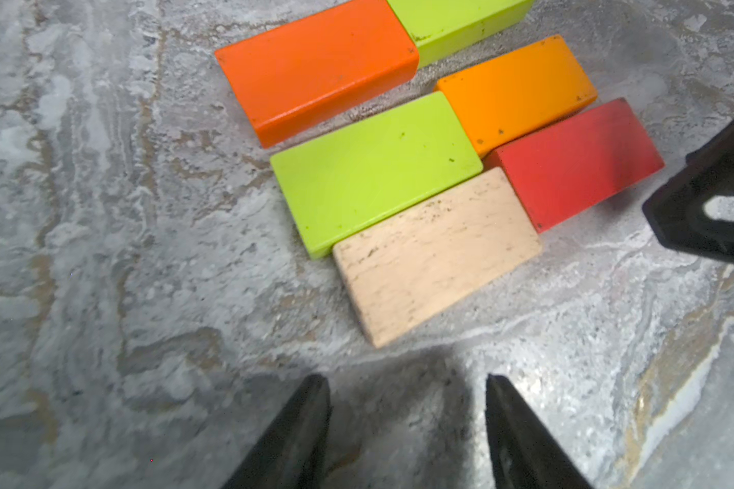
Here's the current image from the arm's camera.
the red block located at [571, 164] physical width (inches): 1.1
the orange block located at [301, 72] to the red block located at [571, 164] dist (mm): 88
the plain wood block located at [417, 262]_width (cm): 2.7
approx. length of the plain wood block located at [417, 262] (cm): 5.5
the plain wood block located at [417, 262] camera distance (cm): 9.4
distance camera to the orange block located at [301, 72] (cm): 10.3
